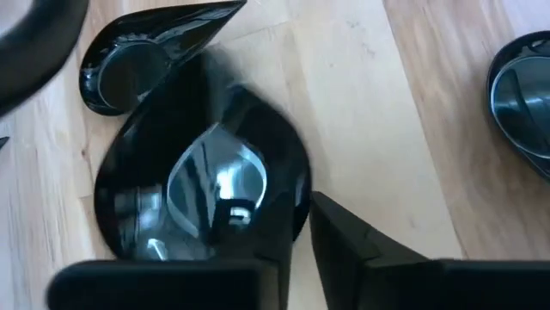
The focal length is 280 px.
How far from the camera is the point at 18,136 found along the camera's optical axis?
0.157 metres

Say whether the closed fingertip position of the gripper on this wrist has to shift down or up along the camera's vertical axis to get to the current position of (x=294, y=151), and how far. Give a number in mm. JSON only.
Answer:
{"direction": "up", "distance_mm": 21}

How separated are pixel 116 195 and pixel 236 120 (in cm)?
5.9

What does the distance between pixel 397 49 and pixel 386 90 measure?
0.065ft

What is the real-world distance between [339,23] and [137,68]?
10.1 centimetres

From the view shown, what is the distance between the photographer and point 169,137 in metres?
0.118

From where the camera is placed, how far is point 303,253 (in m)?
0.121

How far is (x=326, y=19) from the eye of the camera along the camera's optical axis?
13.2cm

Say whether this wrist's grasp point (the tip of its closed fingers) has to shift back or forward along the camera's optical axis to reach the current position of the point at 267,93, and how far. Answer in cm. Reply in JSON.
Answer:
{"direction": "forward", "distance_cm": 2.4}

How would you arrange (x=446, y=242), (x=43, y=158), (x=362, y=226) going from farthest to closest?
(x=43, y=158), (x=446, y=242), (x=362, y=226)

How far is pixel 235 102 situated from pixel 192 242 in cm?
6.2

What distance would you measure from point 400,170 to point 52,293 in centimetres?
11.6

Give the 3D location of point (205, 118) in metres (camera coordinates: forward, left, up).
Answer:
(0.120, 0.031, 0.017)

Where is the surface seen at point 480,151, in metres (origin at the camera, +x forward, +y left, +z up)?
(0.113, -0.084, 0.003)

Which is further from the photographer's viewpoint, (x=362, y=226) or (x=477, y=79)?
(x=477, y=79)

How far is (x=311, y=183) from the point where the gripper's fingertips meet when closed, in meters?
0.016

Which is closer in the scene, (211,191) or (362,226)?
(362,226)

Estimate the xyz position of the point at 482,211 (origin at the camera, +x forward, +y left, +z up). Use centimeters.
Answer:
(11.0, -8.2, -2.1)

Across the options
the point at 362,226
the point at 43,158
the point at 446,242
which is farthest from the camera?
the point at 43,158

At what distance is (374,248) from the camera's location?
0.206 feet

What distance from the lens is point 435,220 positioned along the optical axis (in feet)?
0.370

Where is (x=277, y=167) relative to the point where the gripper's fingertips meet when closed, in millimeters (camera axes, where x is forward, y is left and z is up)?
(5, 10, 15)

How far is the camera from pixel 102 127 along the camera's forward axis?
14.8cm

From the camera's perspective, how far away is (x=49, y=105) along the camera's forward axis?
0.156 m

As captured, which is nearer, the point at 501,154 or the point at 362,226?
the point at 362,226

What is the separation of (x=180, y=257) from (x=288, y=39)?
0.109 m

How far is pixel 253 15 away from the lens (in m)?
0.139
